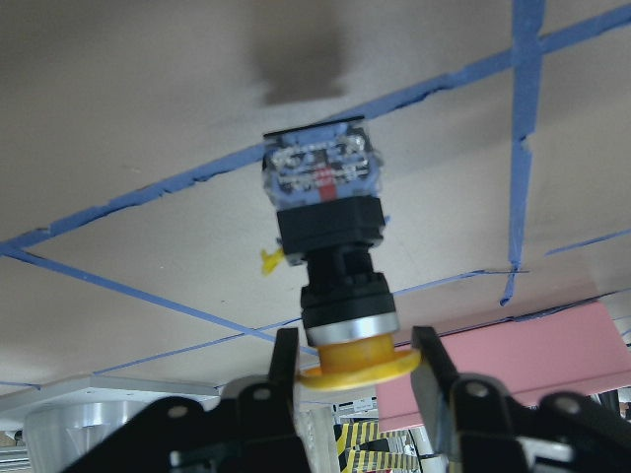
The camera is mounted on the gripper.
**How far back from the lens is the spot at (x=164, y=454)? Report lengths in inches.**
3.7 in

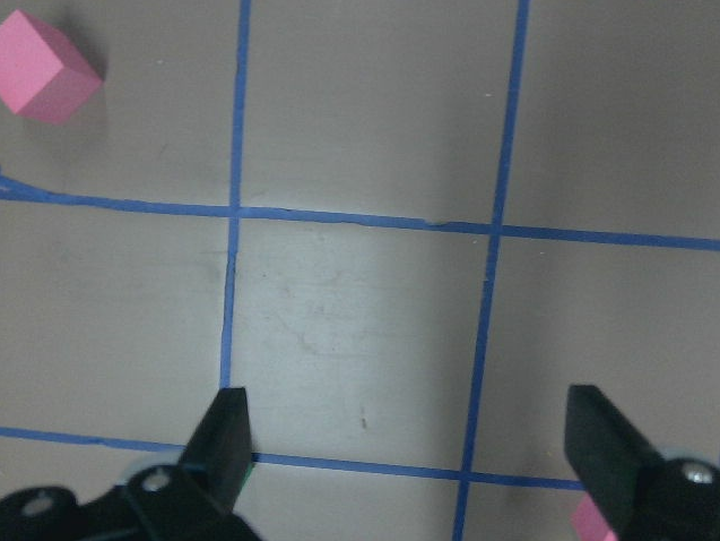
**How far back from the lens is the spot at (x=556, y=464)? Report lengths in inches.**
20.2 in

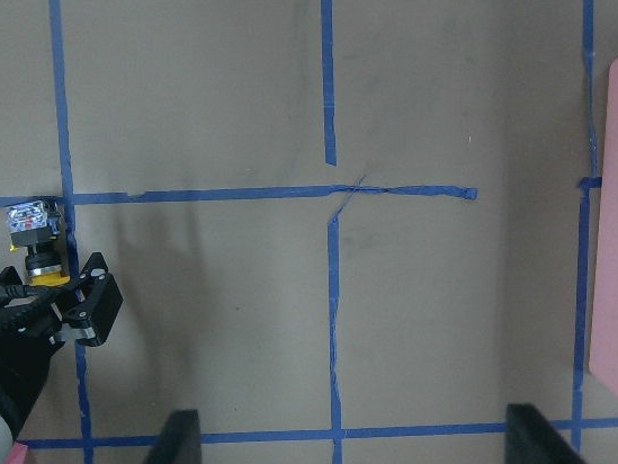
**How far back from the lens is the spot at (x=259, y=158)? Report lengths in inches.**
18.8 in

